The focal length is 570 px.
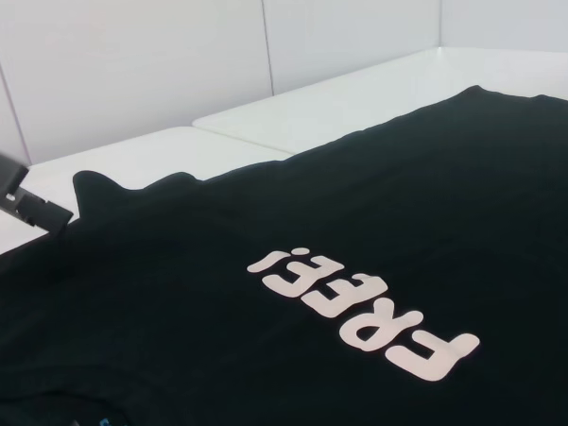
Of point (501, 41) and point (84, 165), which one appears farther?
point (501, 41)

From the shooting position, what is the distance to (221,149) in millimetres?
705

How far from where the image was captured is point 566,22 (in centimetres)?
93.8

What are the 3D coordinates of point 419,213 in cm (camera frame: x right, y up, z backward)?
(11.1, 0.0, -47.0)

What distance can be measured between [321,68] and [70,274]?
2.255 ft

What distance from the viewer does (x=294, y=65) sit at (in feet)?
3.216

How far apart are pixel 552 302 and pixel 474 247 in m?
0.079

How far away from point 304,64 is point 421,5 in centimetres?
28.6

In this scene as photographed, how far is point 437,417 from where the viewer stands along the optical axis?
26.5cm

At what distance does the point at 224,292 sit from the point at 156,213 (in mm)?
155

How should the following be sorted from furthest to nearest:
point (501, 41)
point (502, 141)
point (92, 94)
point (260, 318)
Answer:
1. point (501, 41)
2. point (92, 94)
3. point (502, 141)
4. point (260, 318)

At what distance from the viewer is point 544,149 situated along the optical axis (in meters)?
0.570

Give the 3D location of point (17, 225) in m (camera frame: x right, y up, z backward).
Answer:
(-0.252, -0.012, -0.552)

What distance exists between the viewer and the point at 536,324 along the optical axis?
12.61 inches

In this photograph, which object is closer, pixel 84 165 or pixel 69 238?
pixel 69 238

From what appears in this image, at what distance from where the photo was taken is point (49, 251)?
1.527ft

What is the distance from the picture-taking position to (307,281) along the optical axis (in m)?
0.390

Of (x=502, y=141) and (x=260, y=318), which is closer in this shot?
(x=260, y=318)

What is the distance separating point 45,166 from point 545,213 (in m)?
0.575

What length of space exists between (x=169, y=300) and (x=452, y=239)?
208 mm

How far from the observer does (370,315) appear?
34.5 cm

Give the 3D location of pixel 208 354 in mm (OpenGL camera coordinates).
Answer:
(-43, -81, -329)

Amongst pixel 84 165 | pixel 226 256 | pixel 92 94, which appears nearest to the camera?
pixel 226 256
